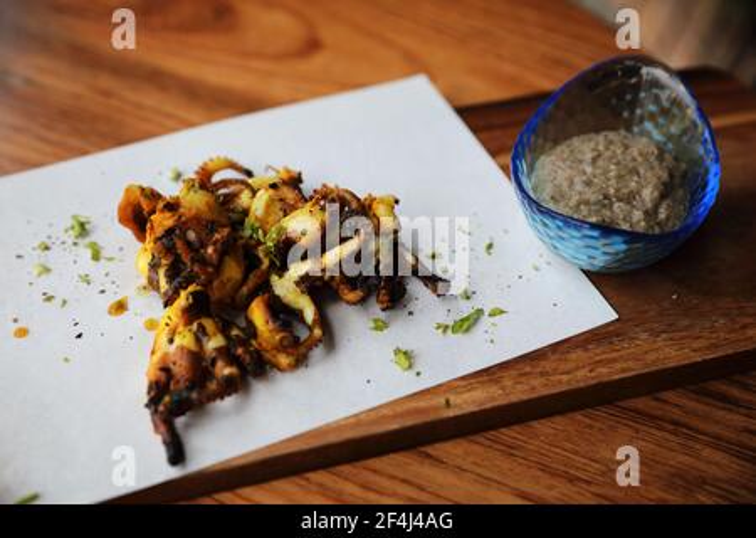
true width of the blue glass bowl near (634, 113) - 9 cm.
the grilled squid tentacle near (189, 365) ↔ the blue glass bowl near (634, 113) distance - 23 cm.
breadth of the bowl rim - 8 cm.
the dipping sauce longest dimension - 6 cm.
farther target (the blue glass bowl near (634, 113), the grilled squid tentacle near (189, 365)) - The blue glass bowl.
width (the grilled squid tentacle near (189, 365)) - 3 cm.
